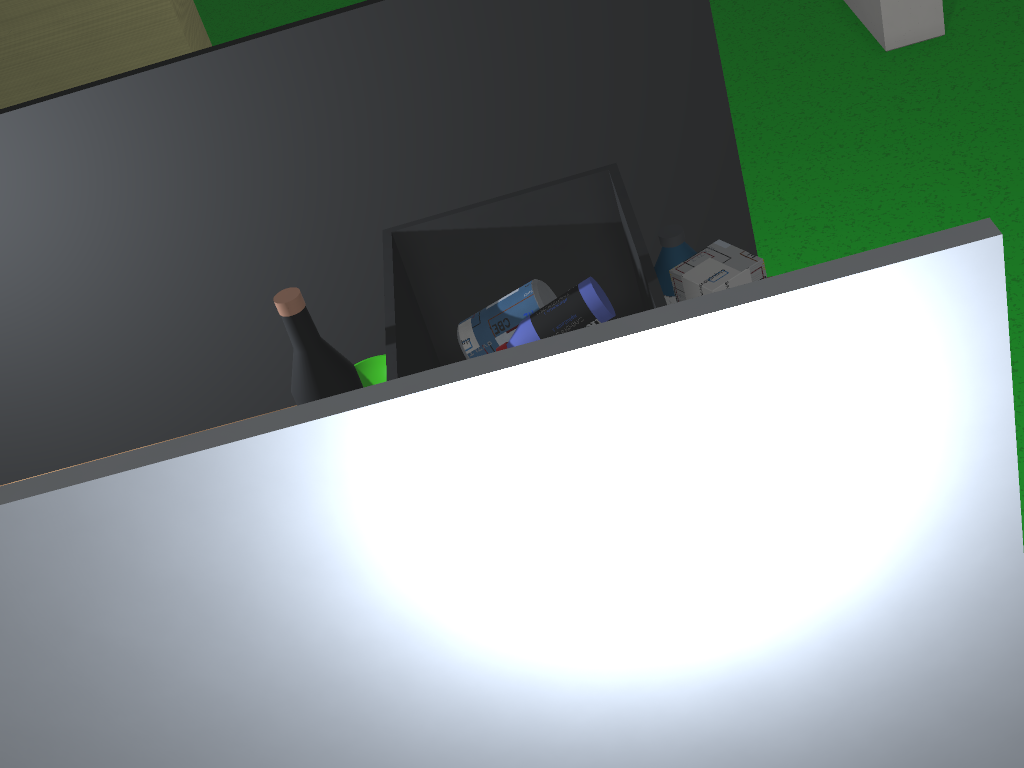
Operator: I want to know how far the bottle near x=564, y=314 is from the camera. Give it in metres. Answer in JSON.
Robot: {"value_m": 1.44}
Operator: Now determine: the spot at x=379, y=344 or the spot at x=618, y=252, which is farther from the camera? Answer in JSON.
Robot: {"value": "spot at x=379, y=344"}
Operator: What's the straight distance from the spot at x=278, y=338 over to the bottle near x=564, y=314 (metres)? Answer in JSON.
Robot: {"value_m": 0.68}
Operator: In three-dimensional space, how far apart are the spot at x=266, y=330 and the spot at x=379, y=344 (metres)? Answer in JSON.
Robot: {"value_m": 0.17}
Operator: So how far away from us is the spot at x=6, y=473 in this picture (metres)? Answer in JSON.
Robot: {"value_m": 2.09}
Operator: Please tell me the depth of the spot at x=183, y=409 as seen from the camera. Give it in metres. Answer in JSON.
Robot: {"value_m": 2.05}
Operator: Work out how far the spot at x=632, y=301 is from the camera's viewpoint. Give it in metres. Answer in JSON.
Robot: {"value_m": 1.76}
Operator: please estimate depth for the spot at x=266, y=330
Give it in metres. Answer in JSON.
Robot: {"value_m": 1.98}
